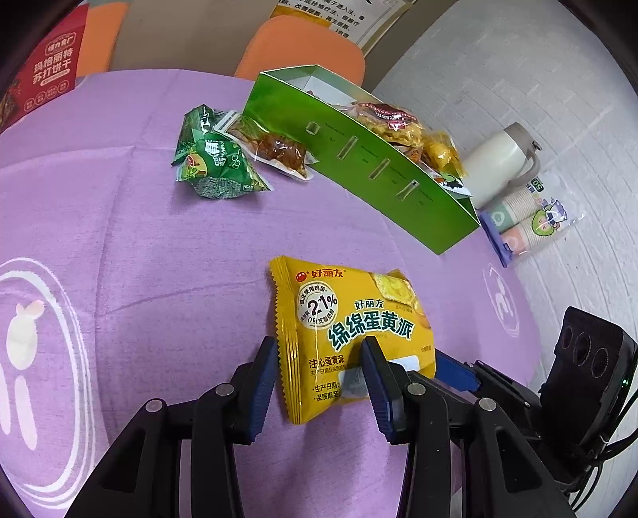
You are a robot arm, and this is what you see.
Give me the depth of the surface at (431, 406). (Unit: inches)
2.6 in
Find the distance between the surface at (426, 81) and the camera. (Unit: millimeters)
607 mm
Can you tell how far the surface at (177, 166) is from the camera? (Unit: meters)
0.148 m
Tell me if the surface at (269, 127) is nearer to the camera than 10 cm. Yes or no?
no
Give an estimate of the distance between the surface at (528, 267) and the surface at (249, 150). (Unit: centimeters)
64.2 cm
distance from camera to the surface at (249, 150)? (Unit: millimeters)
171 mm
